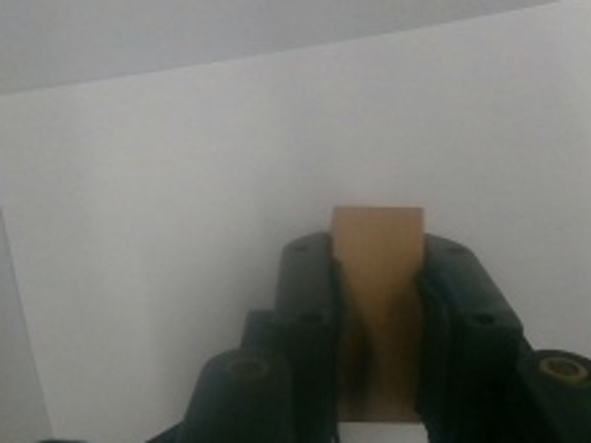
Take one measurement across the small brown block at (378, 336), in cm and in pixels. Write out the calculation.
Actual size ≈ 3.5 cm
Edges: (378, 208), (378, 420)
Size in pixels = 420 - 208 = 212 px
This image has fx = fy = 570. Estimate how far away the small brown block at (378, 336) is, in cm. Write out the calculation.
Depth = focal length × actual size / size in pixels = 570 × 3.5 / 212 = 9.4 cm
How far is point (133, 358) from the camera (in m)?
0.110
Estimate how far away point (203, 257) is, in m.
0.113
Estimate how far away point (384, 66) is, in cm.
11.9
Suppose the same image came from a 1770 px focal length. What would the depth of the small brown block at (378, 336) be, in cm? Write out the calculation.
Depth = focal length × actual size / size in pixels = 1770 × 3.5 / 212 = 29.2 cm
